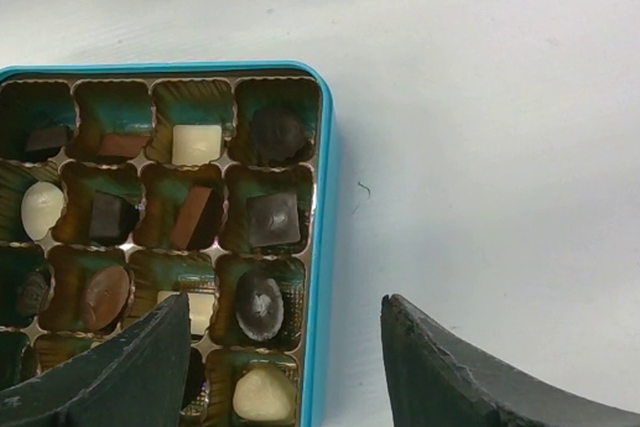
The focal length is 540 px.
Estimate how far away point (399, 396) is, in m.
0.125
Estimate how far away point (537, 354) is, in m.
0.262
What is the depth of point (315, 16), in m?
0.314
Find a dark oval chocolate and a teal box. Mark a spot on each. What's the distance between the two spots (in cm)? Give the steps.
Dark oval chocolate: pixel (258, 295), depth ≈ 25.8 cm
Teal box: pixel (100, 103), depth ≈ 28.4 cm
Difference across the image ≈ 13.1 cm
Depth difference = 28.4 - 25.8 = 2.6 cm
Total distance = √(difference across the image² + depth difference²) = √(13.1² + 2.6²) = 13.4 cm
